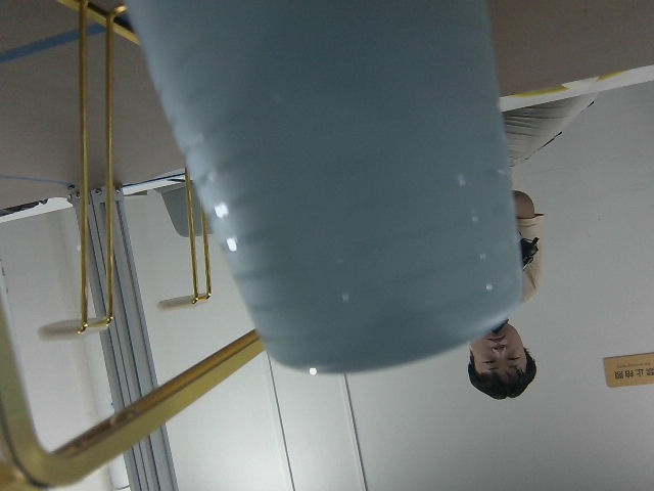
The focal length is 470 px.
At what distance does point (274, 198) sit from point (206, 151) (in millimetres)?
26

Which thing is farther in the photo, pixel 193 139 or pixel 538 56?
pixel 538 56

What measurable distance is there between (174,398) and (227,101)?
7.9 cm

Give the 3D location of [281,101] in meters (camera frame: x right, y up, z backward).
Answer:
(-0.011, 0.036, -0.116)

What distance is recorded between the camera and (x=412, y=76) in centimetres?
11.7

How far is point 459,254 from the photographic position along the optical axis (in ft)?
0.418

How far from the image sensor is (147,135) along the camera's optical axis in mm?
476

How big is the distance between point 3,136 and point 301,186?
1.295 feet

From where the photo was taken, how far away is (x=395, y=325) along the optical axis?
124 millimetres

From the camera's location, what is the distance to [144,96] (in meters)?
0.372

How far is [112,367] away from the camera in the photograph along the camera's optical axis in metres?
0.682

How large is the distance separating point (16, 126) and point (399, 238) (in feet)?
1.275

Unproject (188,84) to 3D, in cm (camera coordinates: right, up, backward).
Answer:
(-3.7, 4.4, -12.8)

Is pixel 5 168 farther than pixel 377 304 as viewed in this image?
Yes

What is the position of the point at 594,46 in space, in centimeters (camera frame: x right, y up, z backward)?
(25.6, 19.2, -45.2)

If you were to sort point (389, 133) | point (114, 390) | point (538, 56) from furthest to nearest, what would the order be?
point (114, 390) > point (538, 56) > point (389, 133)

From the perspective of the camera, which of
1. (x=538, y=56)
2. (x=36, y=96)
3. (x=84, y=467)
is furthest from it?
(x=538, y=56)

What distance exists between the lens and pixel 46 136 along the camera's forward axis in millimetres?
423

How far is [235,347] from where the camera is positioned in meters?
0.172

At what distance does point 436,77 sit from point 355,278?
55 mm

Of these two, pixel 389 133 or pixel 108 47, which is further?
pixel 108 47

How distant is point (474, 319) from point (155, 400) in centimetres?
8.8

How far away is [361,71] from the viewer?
0.373ft
